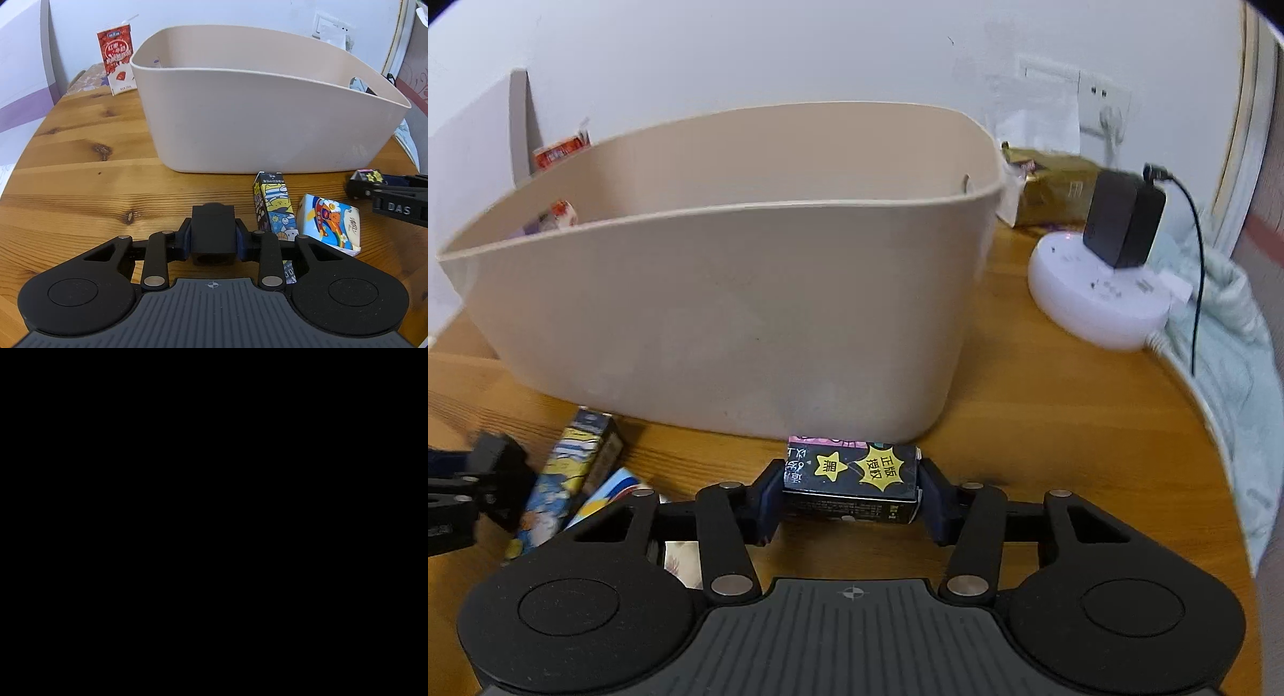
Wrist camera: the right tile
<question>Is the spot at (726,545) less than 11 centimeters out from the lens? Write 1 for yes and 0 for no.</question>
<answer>1</answer>
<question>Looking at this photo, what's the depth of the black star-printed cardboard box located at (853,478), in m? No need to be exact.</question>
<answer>0.12 meters, roughly.</answer>
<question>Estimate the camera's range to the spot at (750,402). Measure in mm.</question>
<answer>Roughly 146 millimeters.</answer>
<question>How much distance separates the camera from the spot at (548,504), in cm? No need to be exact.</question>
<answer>Its depth is about 13 centimeters.</answer>
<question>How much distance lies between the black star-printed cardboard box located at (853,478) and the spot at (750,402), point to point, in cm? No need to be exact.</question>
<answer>About 5 centimeters.</answer>
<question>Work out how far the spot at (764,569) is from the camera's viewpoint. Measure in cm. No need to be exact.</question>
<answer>14 centimeters from the camera.</answer>
